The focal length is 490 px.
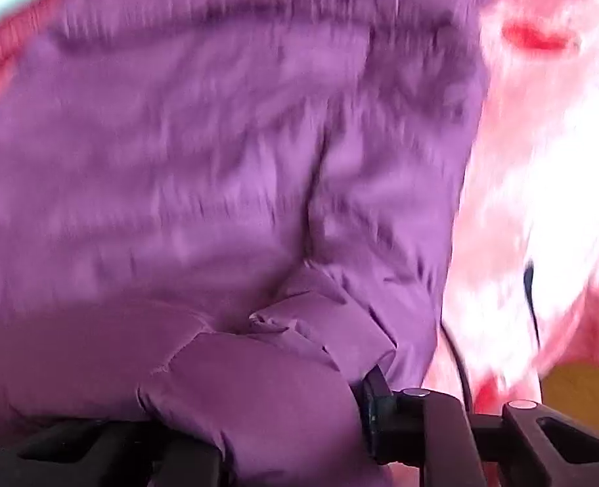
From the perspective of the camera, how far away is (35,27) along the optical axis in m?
0.592

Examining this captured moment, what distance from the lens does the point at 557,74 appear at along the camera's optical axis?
317 millimetres

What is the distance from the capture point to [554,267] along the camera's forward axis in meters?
0.267

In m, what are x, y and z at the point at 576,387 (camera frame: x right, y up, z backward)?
(0.392, -0.203, -0.601)

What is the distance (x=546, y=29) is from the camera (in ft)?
1.163

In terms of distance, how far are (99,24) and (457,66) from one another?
371mm

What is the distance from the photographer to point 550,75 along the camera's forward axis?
31.7cm

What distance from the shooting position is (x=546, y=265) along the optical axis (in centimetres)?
26.4

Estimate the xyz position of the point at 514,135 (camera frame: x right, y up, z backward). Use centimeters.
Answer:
(13.6, 7.1, -28.9)

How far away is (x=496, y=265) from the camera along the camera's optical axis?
0.250 meters

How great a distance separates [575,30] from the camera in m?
0.350

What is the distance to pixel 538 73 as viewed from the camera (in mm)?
321

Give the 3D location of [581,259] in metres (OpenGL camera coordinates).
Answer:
(0.181, -0.009, -0.280)

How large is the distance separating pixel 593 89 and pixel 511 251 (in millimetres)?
166
